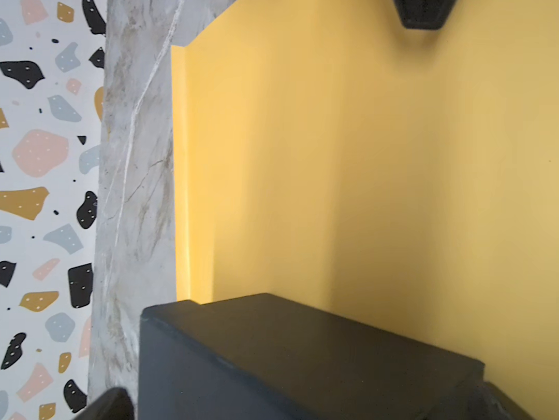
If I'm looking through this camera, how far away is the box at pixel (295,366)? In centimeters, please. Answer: About 11.1 cm.
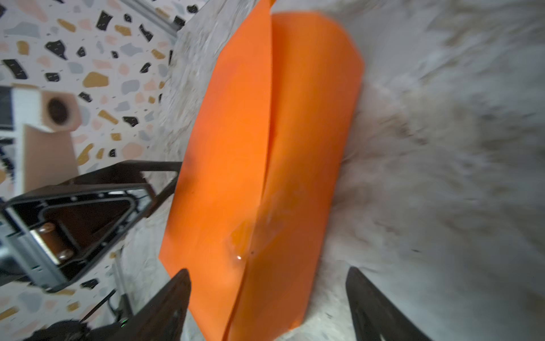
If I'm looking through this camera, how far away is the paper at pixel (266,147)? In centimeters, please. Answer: About 11.0 cm.
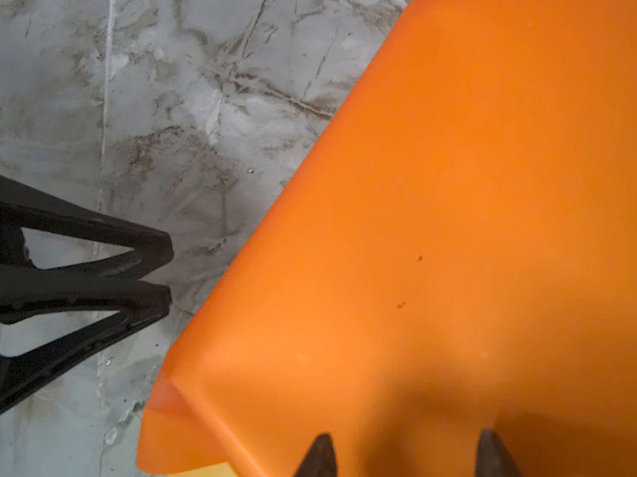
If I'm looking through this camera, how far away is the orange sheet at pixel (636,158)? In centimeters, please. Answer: About 8.2 cm.
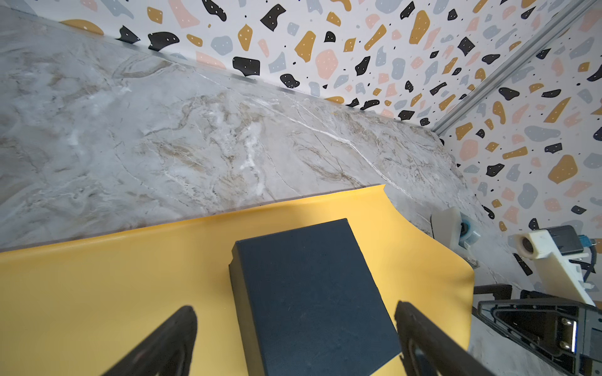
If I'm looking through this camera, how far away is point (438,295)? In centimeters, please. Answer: About 32.6 cm.
